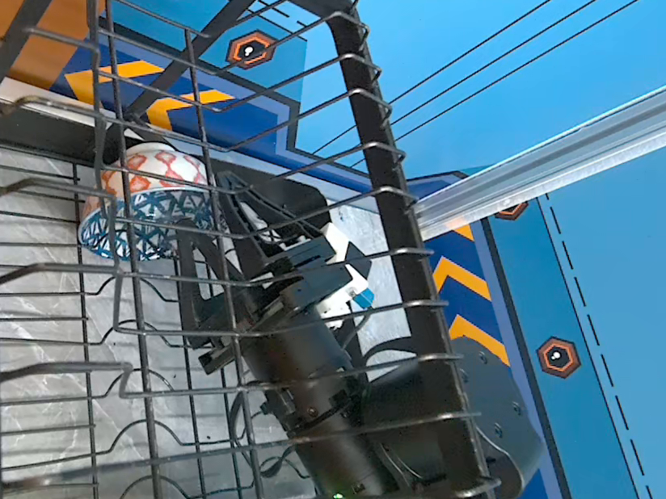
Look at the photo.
pixel (619,122) depth estimate = 29.4 in
estimated depth of pixel (24,432) = 12.7 in
pixel (441,353) distance to camera = 10.7 in
pixel (465,33) depth from viewpoint = 21.5 in
depth at pixel (649,148) = 29.4 in
pixel (476,266) z-depth = 33.7 in
